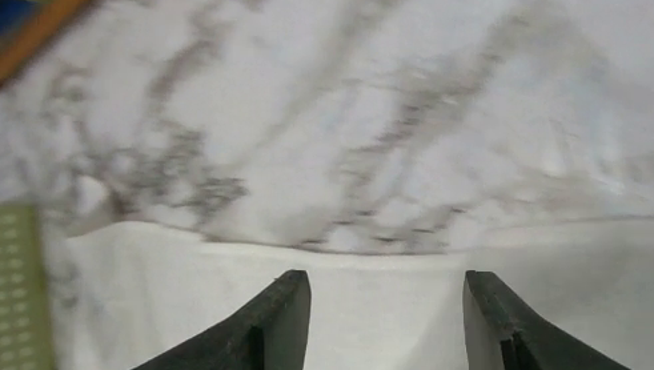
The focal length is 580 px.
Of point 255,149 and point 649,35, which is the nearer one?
point 649,35

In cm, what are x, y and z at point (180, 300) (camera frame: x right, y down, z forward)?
(-9.9, 8.0, 41.3)

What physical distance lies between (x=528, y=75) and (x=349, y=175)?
0.335ft

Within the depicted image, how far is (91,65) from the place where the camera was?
506mm

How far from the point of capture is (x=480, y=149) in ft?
0.715

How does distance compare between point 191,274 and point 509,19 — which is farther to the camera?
point 191,274

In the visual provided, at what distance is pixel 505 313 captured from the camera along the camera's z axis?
0.103 meters

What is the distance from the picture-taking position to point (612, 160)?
7.00 inches

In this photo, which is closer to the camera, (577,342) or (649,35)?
(577,342)

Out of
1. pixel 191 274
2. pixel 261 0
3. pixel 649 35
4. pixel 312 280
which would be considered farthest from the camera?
pixel 191 274

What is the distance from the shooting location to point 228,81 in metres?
0.351

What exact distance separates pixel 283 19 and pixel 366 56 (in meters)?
0.067

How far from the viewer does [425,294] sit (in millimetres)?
242

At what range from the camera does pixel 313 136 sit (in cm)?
29.4

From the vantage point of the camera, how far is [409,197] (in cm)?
24.7

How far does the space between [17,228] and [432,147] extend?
0.532 metres

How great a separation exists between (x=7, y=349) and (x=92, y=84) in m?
0.290

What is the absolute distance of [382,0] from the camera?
254 mm

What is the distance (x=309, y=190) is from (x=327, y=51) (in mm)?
69

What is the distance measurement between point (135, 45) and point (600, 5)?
13.65 inches

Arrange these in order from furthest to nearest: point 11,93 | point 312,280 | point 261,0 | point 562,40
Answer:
point 11,93
point 261,0
point 312,280
point 562,40

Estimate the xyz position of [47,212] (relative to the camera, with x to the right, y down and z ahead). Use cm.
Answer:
(-27.3, 2.8, 61.6)

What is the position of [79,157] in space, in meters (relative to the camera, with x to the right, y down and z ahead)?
(-0.212, -0.023, 0.540)
